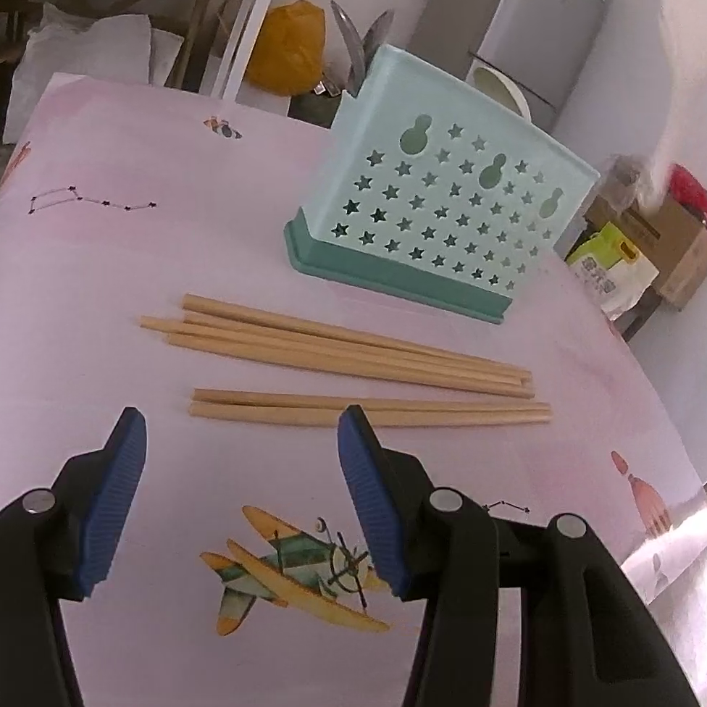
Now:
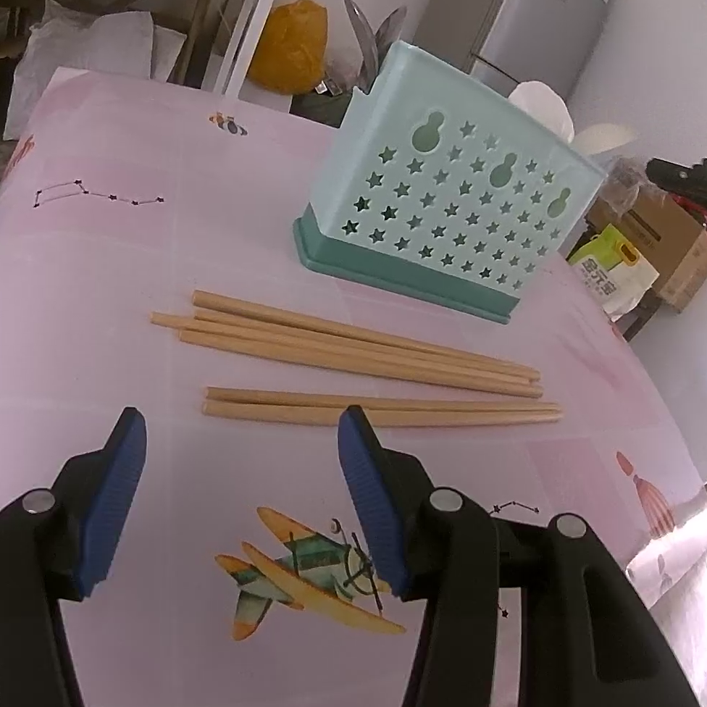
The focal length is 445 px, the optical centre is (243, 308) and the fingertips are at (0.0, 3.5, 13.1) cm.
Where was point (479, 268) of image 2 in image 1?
[470, 269]
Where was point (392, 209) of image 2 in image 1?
[382, 212]
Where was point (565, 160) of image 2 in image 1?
[556, 160]
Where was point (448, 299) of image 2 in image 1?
[439, 300]
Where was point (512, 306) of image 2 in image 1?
[505, 306]
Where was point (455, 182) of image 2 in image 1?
[444, 184]
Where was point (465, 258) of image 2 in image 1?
[456, 259]
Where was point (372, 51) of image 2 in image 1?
[359, 55]
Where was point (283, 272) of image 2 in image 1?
[274, 275]
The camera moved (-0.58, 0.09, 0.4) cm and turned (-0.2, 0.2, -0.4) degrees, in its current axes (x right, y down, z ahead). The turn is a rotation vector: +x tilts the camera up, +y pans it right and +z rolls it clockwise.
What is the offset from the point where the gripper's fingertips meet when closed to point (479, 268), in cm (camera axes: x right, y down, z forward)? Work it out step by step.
Match in image 1: (470, 269)
Lens distortion: too large to triangulate
Depth by eye ≈ 27.2 cm
Right of the camera ≈ 16.1 cm
Down from the camera ≈ -2.8 cm
From the fingertips = (right, down, depth) − fingertips = (16.1, -2.8, 27.2) − (0.0, 3.5, 13.1) = (16.1, -6.3, 14.1) cm
Would the fingertips close on that exact spot? no
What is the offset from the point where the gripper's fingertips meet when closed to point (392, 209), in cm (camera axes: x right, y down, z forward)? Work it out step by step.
Match in image 1: (382, 212)
Lens distortion: too large to triangulate
Depth by eye ≈ 24.4 cm
Right of the camera ≈ 8.7 cm
Down from the camera ≈ -5.8 cm
From the fingertips = (right, down, depth) − fingertips = (8.7, -5.8, 24.4) − (0.0, 3.5, 13.1) = (8.7, -9.3, 11.3) cm
Would the fingertips close on that exact spot? no
